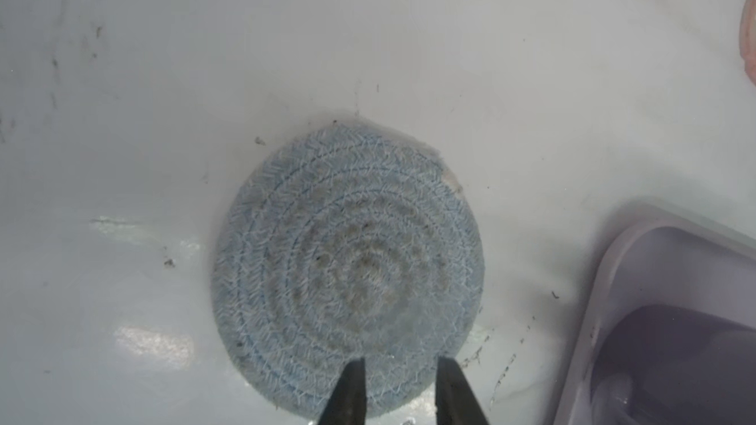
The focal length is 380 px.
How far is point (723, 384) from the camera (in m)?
0.15
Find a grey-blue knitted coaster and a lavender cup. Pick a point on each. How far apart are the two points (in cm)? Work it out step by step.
Grey-blue knitted coaster: at (348, 270), depth ≈ 15.1 cm
Lavender cup: at (751, 395), depth ≈ 13.7 cm
Offset across the image ≈ 15.1 cm
Depth offset = 15.1 - 13.7 = 1.4 cm
Straight-line distance = √(offset across the image² + depth offset²) = √(15.1² + 1.4²) = 15.2 cm
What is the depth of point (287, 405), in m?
0.15
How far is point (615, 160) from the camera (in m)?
0.19
